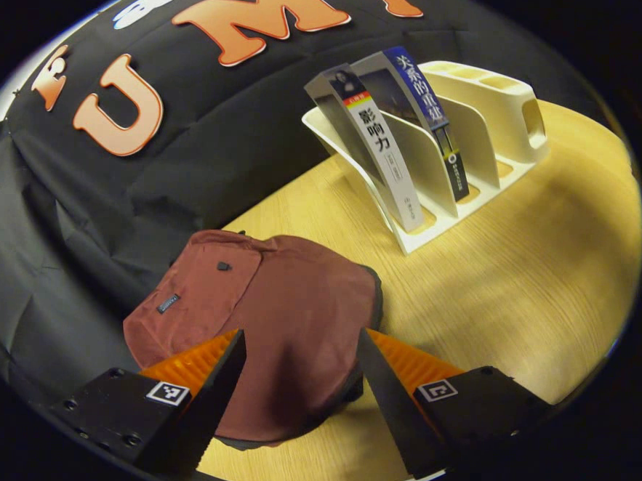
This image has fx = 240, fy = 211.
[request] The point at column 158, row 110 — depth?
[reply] Roughly 38.1 cm.
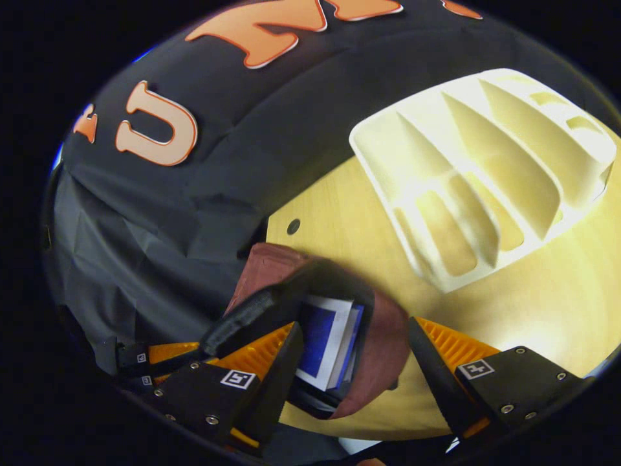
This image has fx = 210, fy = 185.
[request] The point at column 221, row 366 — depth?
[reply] Roughly 8.5 cm.
